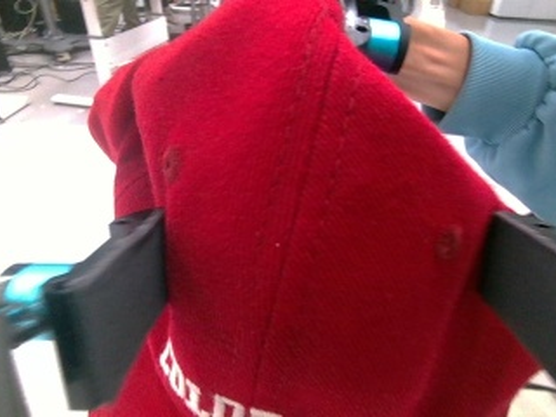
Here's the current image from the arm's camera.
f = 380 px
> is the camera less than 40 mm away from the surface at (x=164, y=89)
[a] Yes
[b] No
b
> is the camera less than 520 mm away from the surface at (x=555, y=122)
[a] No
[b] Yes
b
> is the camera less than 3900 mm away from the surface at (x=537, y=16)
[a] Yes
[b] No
a
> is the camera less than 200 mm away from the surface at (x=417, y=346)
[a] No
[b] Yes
b
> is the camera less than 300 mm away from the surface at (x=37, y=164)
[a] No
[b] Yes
a
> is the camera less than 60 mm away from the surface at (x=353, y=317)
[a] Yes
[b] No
b
